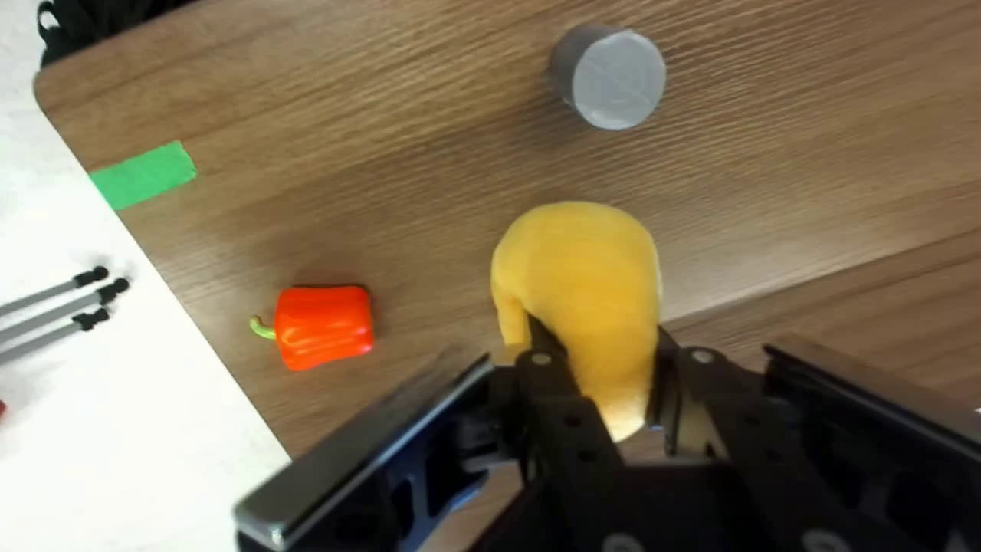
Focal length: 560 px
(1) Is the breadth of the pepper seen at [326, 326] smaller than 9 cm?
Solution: Yes
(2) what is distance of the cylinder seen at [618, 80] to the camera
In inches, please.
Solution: 9.8
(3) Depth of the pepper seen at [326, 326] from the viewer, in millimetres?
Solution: 353
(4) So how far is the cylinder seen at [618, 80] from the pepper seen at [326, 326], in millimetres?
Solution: 224
